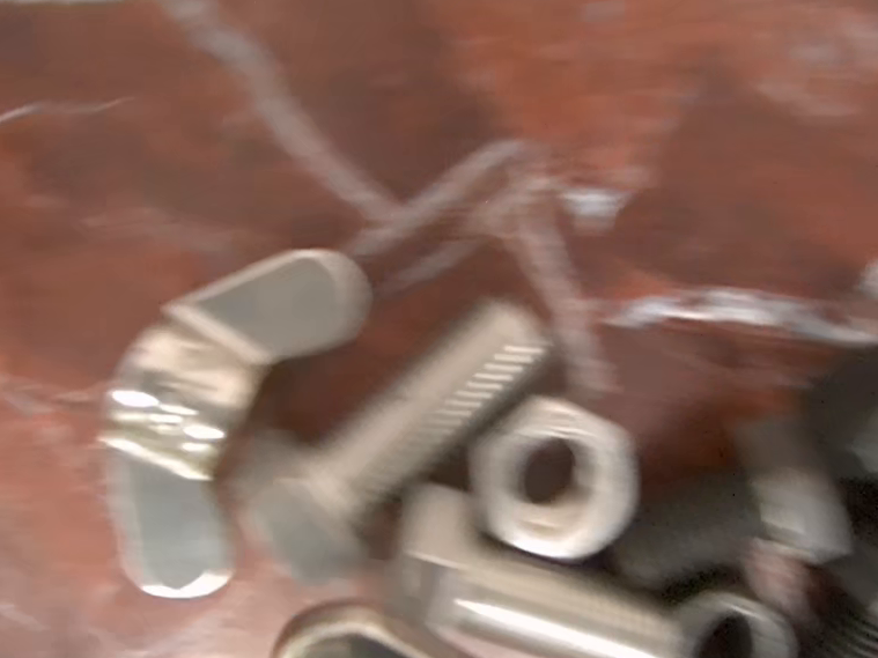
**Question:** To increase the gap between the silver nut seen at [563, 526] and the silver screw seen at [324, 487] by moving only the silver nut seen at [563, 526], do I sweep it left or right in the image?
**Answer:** right

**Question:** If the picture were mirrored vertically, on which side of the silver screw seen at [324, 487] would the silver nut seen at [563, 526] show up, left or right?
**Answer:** right

